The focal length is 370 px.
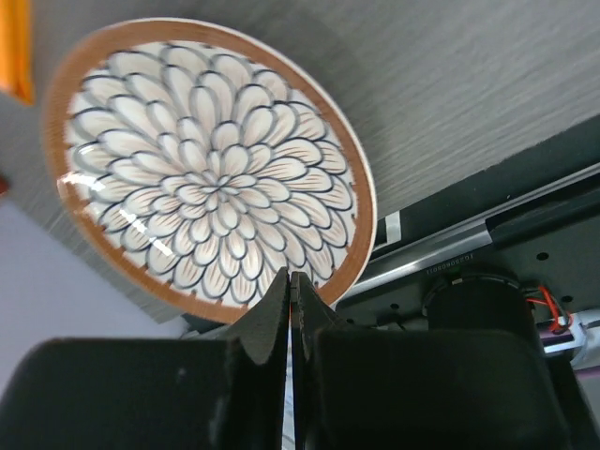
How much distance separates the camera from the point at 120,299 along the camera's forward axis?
1.194ft

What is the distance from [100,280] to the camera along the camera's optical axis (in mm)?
353

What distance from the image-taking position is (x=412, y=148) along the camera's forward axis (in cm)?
20.6

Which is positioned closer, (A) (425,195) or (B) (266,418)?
(B) (266,418)

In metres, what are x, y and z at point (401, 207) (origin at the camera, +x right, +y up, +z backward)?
(0.063, 0.012, -0.230)

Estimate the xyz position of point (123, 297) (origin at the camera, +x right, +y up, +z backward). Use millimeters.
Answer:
(-177, -70, -363)

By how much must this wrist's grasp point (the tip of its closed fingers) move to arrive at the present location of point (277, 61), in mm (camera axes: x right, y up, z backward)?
(-7, 92, -13)

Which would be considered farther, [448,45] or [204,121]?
[204,121]

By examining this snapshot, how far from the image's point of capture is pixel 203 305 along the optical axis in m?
0.280

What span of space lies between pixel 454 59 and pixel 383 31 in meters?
0.036

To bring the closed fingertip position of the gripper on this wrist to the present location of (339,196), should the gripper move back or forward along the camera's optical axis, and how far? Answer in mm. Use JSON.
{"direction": "forward", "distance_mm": 64}

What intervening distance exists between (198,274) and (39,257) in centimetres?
16.6

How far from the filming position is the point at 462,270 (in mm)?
232

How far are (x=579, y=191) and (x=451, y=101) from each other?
0.297 feet

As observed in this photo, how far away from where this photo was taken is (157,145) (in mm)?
233

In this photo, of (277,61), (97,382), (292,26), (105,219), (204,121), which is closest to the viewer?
(97,382)

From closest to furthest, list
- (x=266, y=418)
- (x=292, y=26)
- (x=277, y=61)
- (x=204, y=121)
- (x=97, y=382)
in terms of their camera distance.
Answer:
(x=97, y=382) → (x=266, y=418) → (x=277, y=61) → (x=292, y=26) → (x=204, y=121)

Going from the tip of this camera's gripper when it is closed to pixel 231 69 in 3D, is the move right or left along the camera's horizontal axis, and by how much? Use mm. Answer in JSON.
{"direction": "left", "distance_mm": 32}

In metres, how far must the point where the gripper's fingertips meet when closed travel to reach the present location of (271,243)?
0.109

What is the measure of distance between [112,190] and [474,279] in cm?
24.4

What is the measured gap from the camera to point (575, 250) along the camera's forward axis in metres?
0.216

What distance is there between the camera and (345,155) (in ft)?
0.618

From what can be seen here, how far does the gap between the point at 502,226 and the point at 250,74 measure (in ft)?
0.563

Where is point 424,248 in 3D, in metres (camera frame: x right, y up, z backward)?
(0.085, -0.015, -0.254)

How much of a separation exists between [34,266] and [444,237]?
34.5 centimetres

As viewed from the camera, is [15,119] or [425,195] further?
[15,119]

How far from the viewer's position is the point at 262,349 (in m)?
0.069
